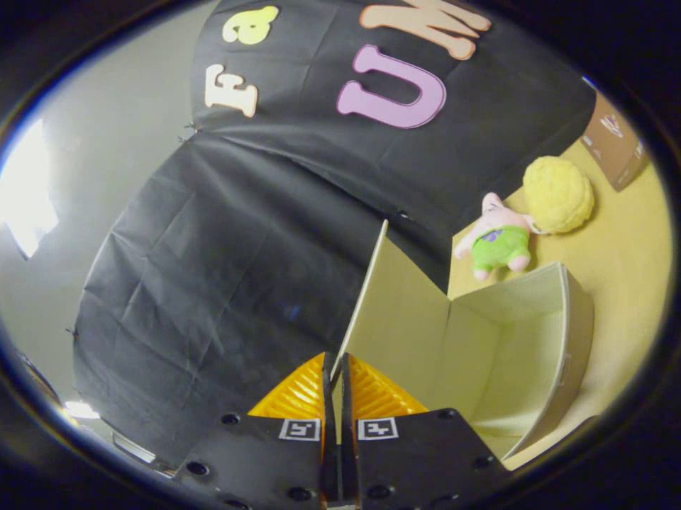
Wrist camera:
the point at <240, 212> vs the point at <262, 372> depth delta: 6.7 inches.
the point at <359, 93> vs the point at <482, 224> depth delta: 3.9 inches.
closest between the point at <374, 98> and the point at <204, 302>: The point at <374, 98>.
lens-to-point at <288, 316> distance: 28.1 inches.
